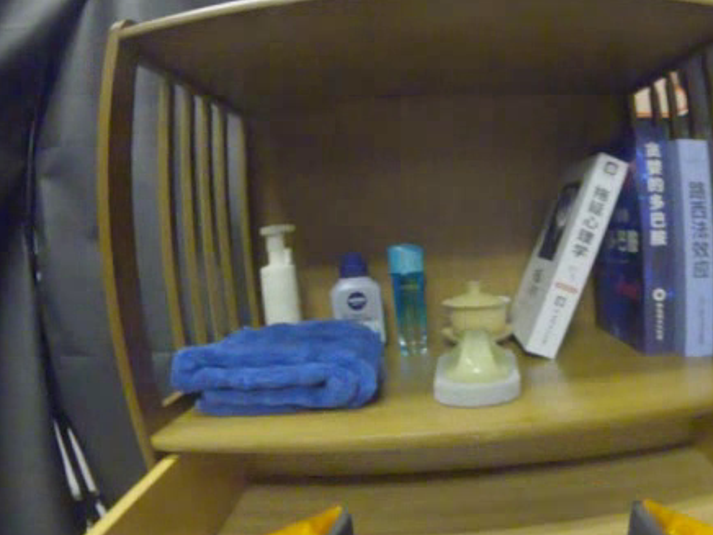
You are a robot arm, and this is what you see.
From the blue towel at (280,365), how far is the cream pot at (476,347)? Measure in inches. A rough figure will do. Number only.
7
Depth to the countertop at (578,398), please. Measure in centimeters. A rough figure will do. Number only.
41
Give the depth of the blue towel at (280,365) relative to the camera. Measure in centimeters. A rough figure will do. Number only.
44
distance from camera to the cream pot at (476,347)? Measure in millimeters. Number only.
444
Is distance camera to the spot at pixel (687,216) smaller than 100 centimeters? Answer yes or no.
Yes
